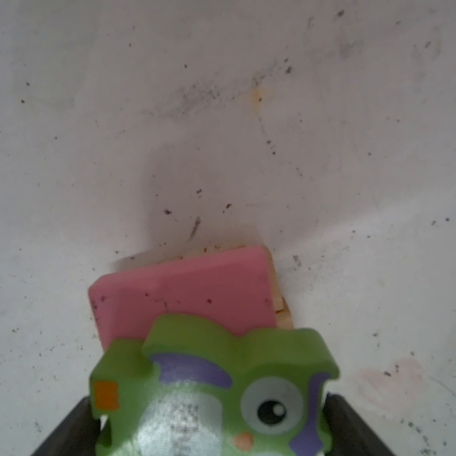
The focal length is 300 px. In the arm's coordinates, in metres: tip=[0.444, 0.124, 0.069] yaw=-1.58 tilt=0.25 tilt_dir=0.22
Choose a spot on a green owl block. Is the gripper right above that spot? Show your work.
Green owl block: pixel (209, 401)
Spot straight below the gripper: (208, 413)
Offset right in the image: about 0.001 m
Offset up in the image: about 0.010 m
Image right, in the arm's axes = (cos(yaw), sin(yaw)) = (cos(-1.58), sin(-1.58)) = (-0.009, -1.000)
Image up, in the arm's axes = (-sin(yaw), cos(yaw)) = (1.000, -0.009)
Move = offset right * image right + offset up * image up = 0.001 * (-0.009, -1.000) + 0.010 * (1.000, -0.009) = (0.010, -0.001) m
Target = tip + move = (0.444, 0.124) + (0.010, -0.001) = (0.454, 0.123) m
Distance to move = sqrt(0.010^2 + (-0.001)^2) = 0.010 m
Lined up (within 0.02 m)? 0.010 < 0.02, so yes
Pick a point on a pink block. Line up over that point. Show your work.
Pink block: pixel (215, 286)
Spot straight below the gripper: (208, 413)
Offset right in the image: about 0.002 m
Offset up in the image: about 0.034 m
Image right, in the arm's axes = (cos(yaw), sin(yaw)) = (cos(-1.58), sin(-1.58)) = (-0.009, -1.000)
Image up, in the arm's axes = (-sin(yaw), cos(yaw)) = (1.000, -0.009)
Move = offset right * image right + offset up * image up = 0.002 * (-0.009, -1.000) + 0.034 * (1.000, -0.009) = (0.034, -0.002) m
Target = tip + move = (0.444, 0.124) + (0.034, -0.002) = (0.478, 0.122) m
Distance to move = sqrt(0.034^2 + (-0.002)^2) = 0.034 m
Lined up before moving (within 0.02 m)? 0.034 >= 0.02, so no
